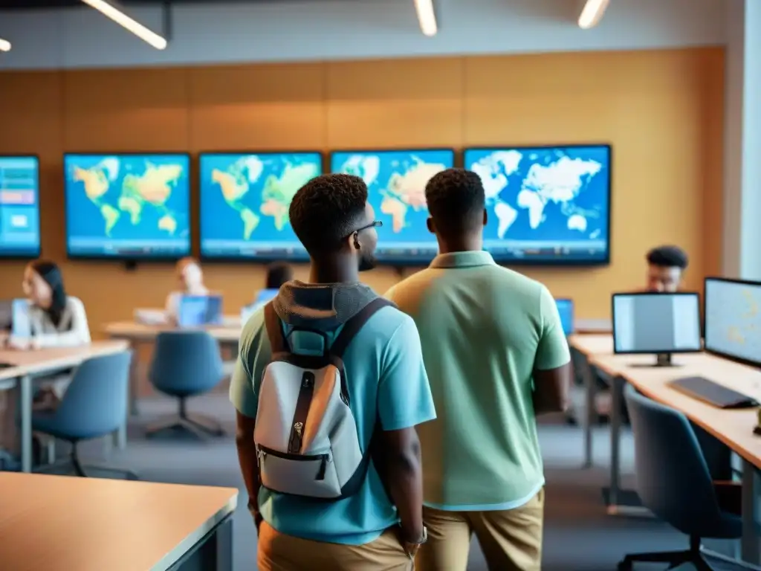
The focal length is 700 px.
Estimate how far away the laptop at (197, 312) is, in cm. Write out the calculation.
Edges: (178, 310), (221, 310)
Physical size ≈ 35.6 cm
Size in the image = 221 − 178 = 43 px
Depth = focal length × physical size / size in the image = 700 × 35.6 / 43 = 579.5 cm
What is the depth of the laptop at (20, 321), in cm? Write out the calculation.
Edges: (21, 298), (21, 338)
Physical size ≈ 25.8 cm
Size in the image = 338 − 298 = 40 px
Depth = focal length × physical size / size in the image = 700 × 25.8 / 40 = 451.5 cm
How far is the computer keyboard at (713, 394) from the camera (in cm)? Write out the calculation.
Edges: (667, 383), (758, 404)
Physical size ≈ 38.2 cm
Size in the image = √((758 − 667)² + (404 − 383)²) = 93 px
Depth = focal length × physical size / size in the image = 700 × 38.2 / 93 = 287.5 cm
